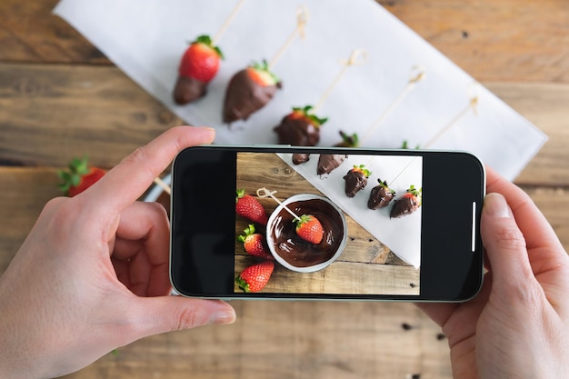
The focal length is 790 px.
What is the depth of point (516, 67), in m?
0.500
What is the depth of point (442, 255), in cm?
39.2
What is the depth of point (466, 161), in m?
0.392
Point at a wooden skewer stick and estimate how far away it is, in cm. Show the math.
Position in the image: (396, 101)
Edges: (361, 141), (423, 69)
Size in the image = √((423 − 361)² + (141 − 69)²) = 95 px
Real size ≈ 6.0 cm
Depth = focal length × real size / size in the image = 790 × 6.0 / 95 = 49.9 cm
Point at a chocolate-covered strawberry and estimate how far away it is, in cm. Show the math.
Position in the image: (196, 70)
Edges: (181, 104), (210, 38)
Size in the image = √((210 − 181)² + (104 − 38)²) = 72 px
Real size ≈ 4.5 cm
Depth = focal length × real size / size in the image = 790 × 4.5 / 72 = 49.4 cm
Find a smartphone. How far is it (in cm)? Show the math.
Position in the image: (350, 233)
Edges: (173, 222), (478, 224)
Size in the image = √((478 − 173)² + (224 − 222)²) = 305 px
Real size ≈ 15.2 cm
Depth = focal length × real size / size in the image = 790 × 15.2 / 305 = 39.4 cm
